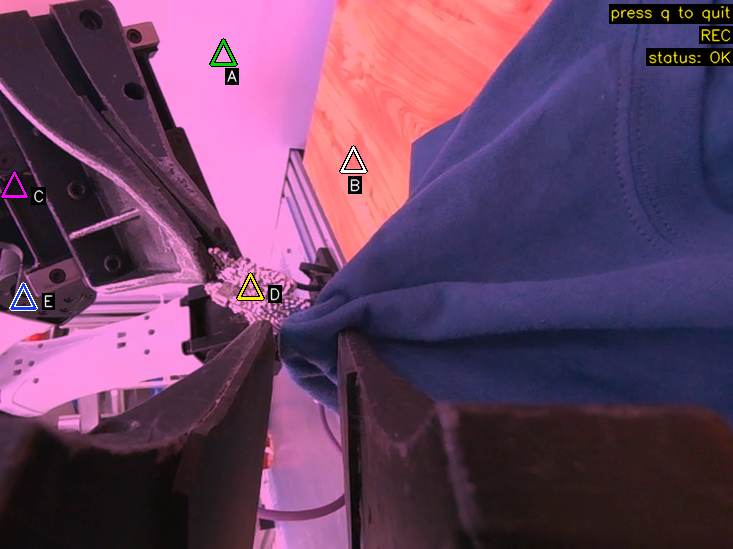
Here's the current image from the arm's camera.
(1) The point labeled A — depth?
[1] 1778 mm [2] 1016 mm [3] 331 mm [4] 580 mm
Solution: [4] 580 mm
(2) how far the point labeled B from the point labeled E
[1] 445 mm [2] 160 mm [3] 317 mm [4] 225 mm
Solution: [3] 317 mm
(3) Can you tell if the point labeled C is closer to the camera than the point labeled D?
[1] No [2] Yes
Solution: [1] No
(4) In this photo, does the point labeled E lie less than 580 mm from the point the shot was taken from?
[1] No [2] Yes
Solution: [2] Yes
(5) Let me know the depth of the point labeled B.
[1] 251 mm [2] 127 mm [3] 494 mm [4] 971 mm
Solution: [3] 494 mm
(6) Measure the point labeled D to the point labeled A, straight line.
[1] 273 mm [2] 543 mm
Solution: [2] 543 mm
